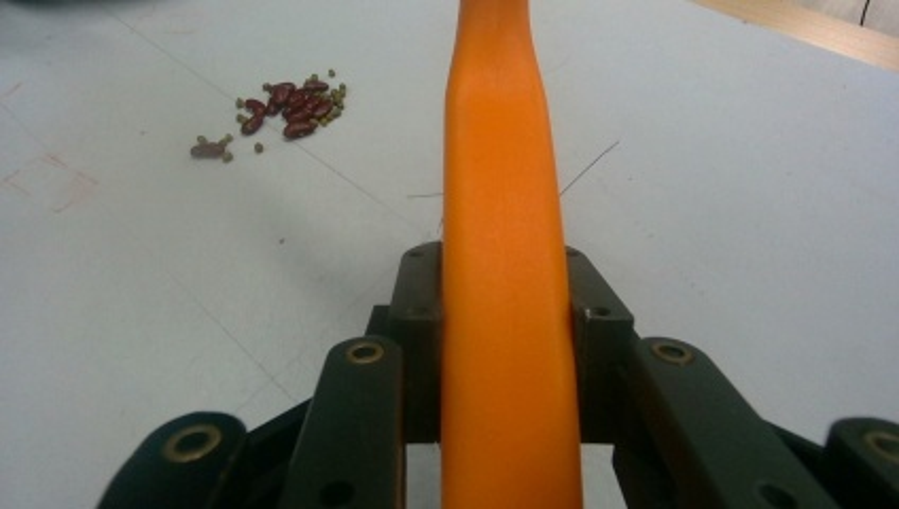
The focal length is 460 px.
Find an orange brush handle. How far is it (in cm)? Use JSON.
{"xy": [509, 437], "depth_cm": 7.1}
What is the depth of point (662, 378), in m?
0.064
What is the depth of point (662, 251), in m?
0.219
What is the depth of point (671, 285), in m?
0.209
